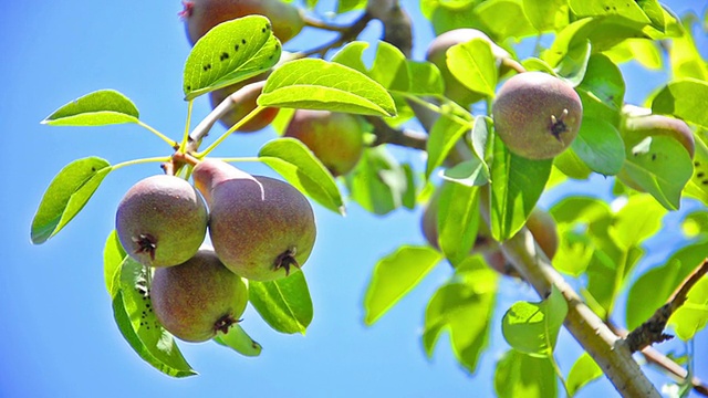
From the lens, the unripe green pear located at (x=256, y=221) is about 67.2 cm away.
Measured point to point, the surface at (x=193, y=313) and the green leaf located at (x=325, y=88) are 13.2 cm apart.
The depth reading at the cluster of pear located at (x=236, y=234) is 67.2 cm.
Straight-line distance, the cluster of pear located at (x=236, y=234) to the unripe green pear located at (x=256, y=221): 1.2 cm.
